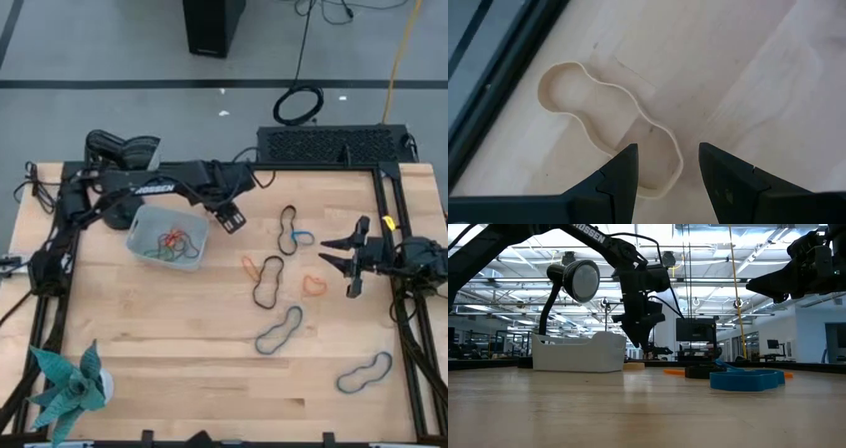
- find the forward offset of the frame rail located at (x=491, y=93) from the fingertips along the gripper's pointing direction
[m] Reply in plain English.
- About 0.069 metres.
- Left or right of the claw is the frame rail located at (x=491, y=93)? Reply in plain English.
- Pretty sure it's left.
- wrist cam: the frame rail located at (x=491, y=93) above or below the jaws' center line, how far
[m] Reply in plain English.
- Looks like 0.014 metres up.
